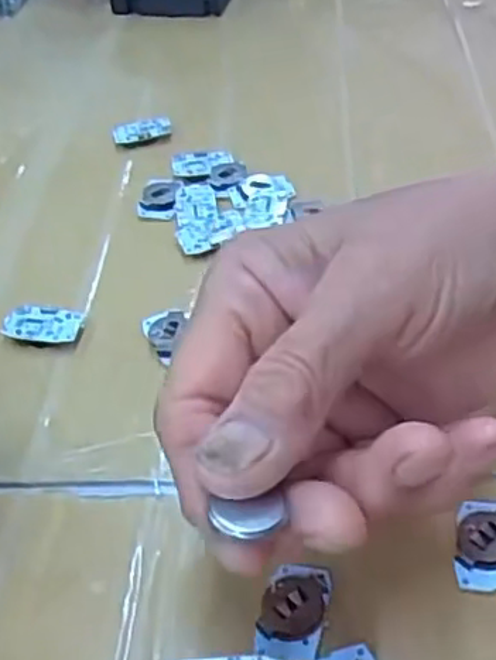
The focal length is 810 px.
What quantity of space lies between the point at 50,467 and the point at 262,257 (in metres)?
0.113

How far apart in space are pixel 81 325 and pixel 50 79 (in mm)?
290

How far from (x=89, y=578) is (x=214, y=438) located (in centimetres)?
8.0

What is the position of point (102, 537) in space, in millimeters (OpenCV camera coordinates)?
(-45, 65, 258)

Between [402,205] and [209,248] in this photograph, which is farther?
[209,248]

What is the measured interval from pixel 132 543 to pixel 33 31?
411 millimetres

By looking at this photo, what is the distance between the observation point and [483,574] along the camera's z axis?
237mm

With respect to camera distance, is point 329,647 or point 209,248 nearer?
point 329,647

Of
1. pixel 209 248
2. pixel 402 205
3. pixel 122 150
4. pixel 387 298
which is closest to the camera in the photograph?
pixel 387 298

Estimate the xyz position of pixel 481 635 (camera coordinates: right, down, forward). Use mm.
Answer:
(65, 85, 227)

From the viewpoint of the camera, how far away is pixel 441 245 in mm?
207

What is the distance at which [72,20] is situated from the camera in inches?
21.96

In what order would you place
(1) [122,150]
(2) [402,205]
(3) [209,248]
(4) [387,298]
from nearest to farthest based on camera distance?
(4) [387,298] < (2) [402,205] < (3) [209,248] < (1) [122,150]

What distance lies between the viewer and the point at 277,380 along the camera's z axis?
0.641ft

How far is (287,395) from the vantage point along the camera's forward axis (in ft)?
0.636

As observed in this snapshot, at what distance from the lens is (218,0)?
52.5cm

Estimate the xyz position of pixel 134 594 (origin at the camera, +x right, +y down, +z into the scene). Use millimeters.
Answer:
(-33, 77, 241)

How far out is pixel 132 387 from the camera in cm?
30.0

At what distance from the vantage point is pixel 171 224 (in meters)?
0.363

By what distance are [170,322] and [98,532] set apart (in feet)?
0.287

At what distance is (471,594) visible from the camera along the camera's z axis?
0.770 feet

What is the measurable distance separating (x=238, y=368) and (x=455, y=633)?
0.097m

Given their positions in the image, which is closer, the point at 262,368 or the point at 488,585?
the point at 262,368
